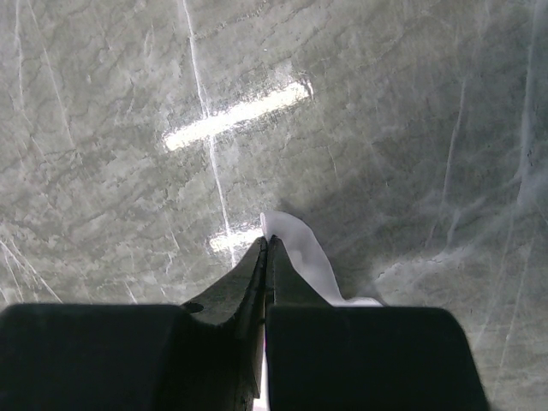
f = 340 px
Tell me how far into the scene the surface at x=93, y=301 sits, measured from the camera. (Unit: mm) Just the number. 217
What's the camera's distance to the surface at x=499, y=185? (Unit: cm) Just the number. 11.9
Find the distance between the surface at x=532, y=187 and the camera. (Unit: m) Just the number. 0.117
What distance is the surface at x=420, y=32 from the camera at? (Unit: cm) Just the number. 10.7
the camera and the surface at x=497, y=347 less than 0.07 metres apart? no
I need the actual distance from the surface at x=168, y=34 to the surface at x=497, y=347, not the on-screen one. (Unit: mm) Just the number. 191
